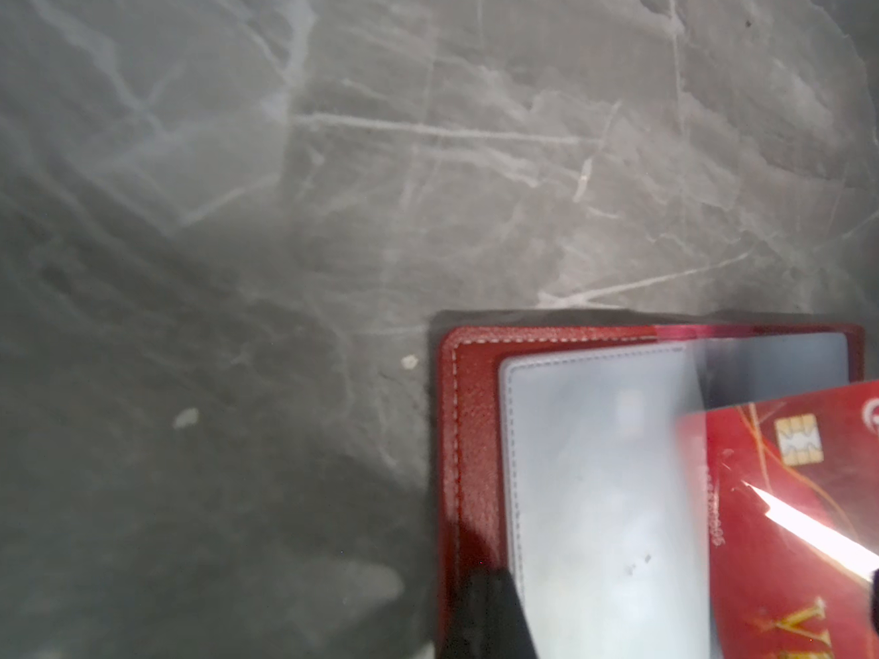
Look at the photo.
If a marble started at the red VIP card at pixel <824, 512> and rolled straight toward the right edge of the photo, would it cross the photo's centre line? no
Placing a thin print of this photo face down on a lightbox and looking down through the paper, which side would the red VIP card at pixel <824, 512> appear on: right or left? left
